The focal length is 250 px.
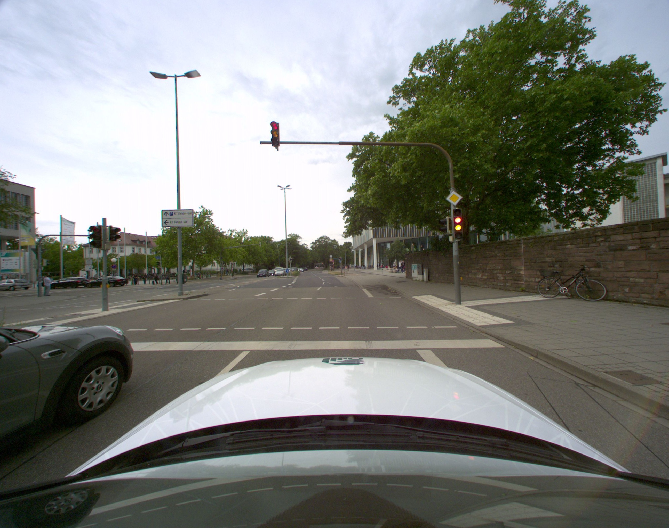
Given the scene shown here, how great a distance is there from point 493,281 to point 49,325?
14419mm

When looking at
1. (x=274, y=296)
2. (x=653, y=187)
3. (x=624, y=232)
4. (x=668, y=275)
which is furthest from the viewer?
(x=653, y=187)

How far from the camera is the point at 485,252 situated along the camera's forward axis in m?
12.7

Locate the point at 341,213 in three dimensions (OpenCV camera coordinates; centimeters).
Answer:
(15, -369, 1902)

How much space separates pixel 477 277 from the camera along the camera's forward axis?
13538mm

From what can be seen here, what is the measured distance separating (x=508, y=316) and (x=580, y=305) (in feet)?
8.01

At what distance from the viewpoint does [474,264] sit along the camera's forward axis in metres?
13.7

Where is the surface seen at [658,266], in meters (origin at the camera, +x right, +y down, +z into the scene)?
(8.26, 0.10, 6.47)

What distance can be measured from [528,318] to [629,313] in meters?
2.17

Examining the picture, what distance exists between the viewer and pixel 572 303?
7.54m

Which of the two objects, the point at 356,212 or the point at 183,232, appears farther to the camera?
the point at 183,232

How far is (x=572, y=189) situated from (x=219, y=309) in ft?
67.9

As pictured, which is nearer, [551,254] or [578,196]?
[551,254]

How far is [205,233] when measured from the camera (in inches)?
1631

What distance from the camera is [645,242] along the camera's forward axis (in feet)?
22.0

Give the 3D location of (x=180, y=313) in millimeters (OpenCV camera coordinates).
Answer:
(-5346, 1692, 8443)

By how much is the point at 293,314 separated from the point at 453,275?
11.8m

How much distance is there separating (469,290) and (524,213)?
32.8 ft

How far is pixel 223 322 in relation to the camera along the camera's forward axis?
6895mm

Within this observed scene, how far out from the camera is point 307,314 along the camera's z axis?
7.77 meters

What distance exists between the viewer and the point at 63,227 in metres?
35.1

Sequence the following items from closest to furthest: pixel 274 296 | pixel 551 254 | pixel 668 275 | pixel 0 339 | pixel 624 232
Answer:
1. pixel 0 339
2. pixel 668 275
3. pixel 624 232
4. pixel 551 254
5. pixel 274 296
